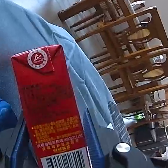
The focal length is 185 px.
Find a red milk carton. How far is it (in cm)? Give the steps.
Position in the image: (54, 117)
Opposite edges: (25, 121), (78, 108)
Size in the image = √((78 - 25)² + (121 - 108)²) = 55 px
Actual size ≈ 3.1 cm
Depth = focal length · actual size / size in the image = 185 · 3.1 / 55 = 10.4 cm
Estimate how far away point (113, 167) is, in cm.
7.0
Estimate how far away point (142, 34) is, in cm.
162.9
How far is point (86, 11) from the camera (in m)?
2.349
